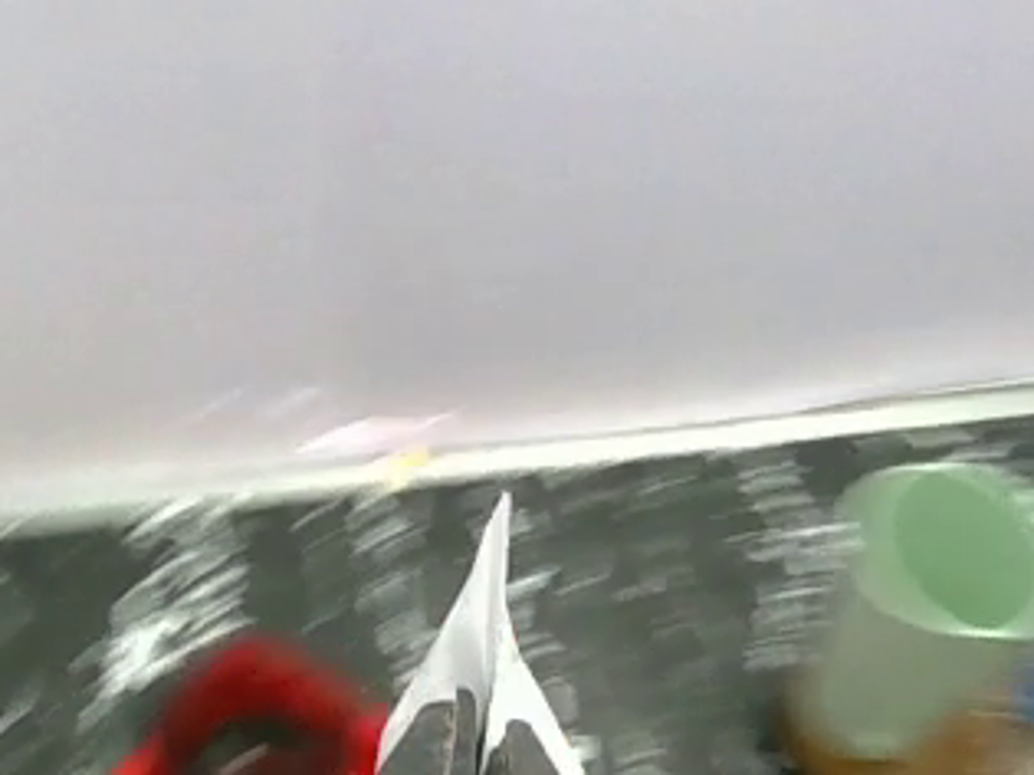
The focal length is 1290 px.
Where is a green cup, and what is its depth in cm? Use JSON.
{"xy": [973, 563], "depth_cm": 54.0}
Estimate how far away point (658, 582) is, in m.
0.672
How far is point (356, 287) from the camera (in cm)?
64.4
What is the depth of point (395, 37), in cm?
54.6
